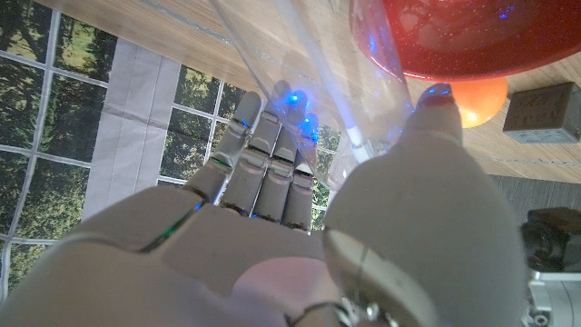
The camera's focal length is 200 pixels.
[request] Which object lies further away from the lens, the point at (52, 152) or the orange at (477, 98)?
[reply] the point at (52, 152)
[request] Can you tell how far the point at (507, 118) is from the camera?
[reply] about 0.288 meters
[request] Relative to the camera, is the point at (178, 25) farther off than the point at (481, 71)? True or false?
[reply] true
[request] What distance separates the point at (72, 152) from the camera?
[reply] about 0.515 meters
